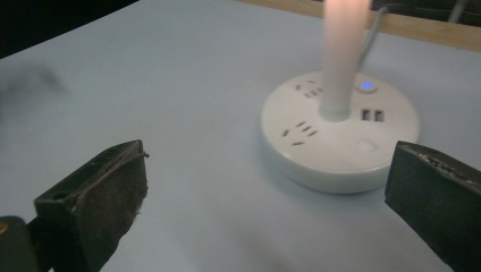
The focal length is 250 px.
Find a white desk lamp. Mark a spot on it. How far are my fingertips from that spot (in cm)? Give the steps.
Where the fingertips would meet: at (259, 150), depth ≈ 11.2 cm
White desk lamp: at (338, 117), depth ≈ 18.1 cm
Ahead = object depth - fingertip depth = 18.1 - 11.2 = 6.9 cm
Right of the fingertips ≈ 6.4 cm
Down from the fingertips ≈ -2.0 cm
Total distance = √(ahead² + right² + down²) = √(6.9² + 6.4² + (-2.0)²) = 9.6 cm
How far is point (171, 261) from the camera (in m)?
0.17
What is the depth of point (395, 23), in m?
0.34
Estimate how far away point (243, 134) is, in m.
0.23
